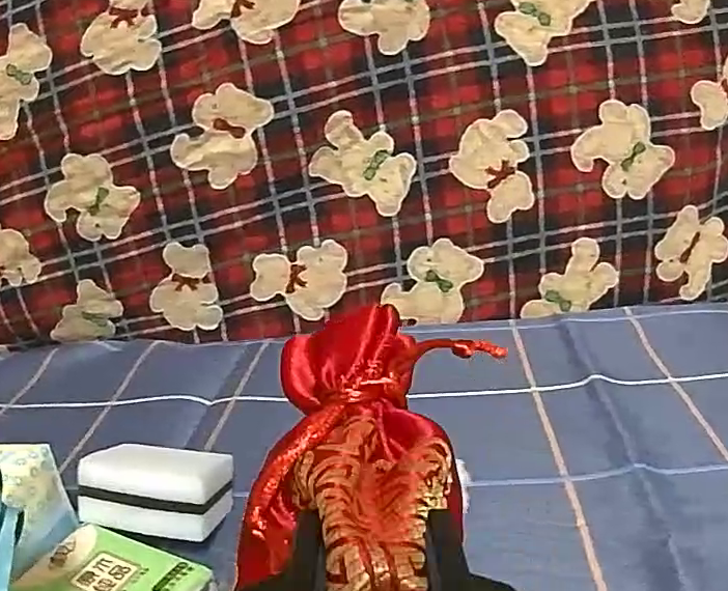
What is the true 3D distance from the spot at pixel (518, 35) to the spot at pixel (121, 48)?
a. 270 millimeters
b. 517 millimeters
a
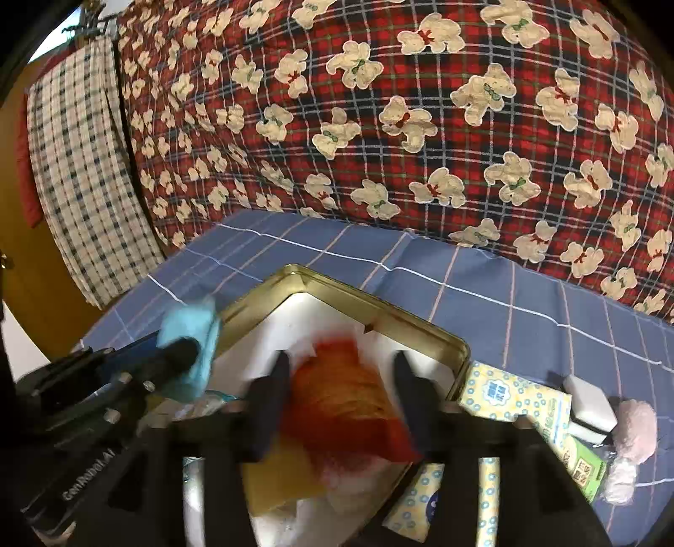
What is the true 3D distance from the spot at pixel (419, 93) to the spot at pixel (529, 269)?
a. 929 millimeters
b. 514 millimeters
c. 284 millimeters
c
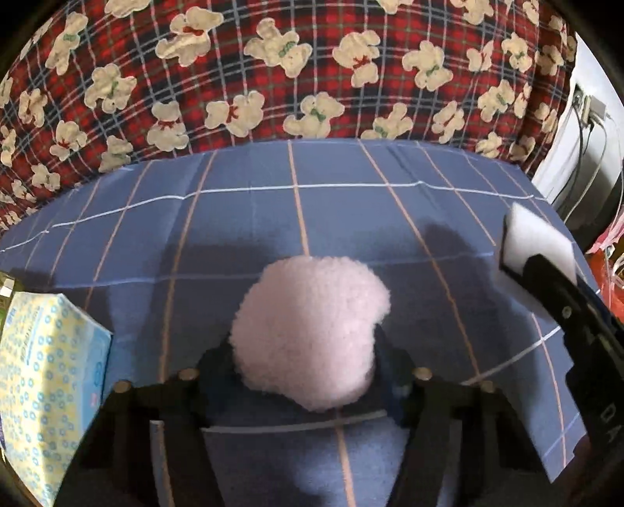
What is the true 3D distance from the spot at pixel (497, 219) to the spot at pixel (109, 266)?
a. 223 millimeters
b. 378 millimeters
b
